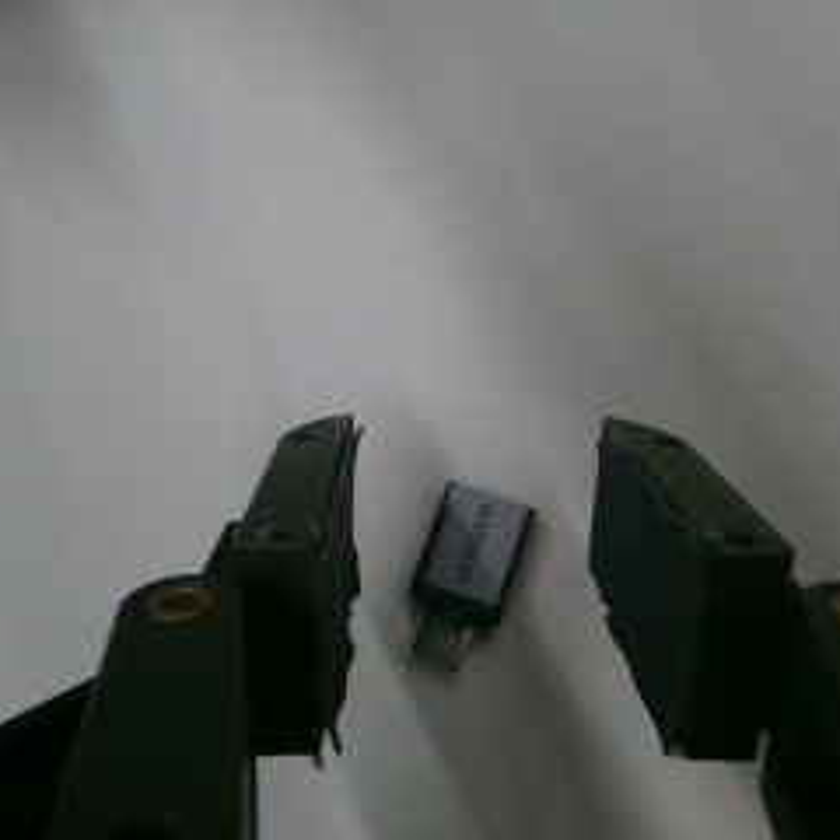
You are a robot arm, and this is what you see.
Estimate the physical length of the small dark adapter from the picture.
About 26 millimetres
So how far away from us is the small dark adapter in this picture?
About 114 millimetres
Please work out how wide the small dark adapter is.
About 13 millimetres
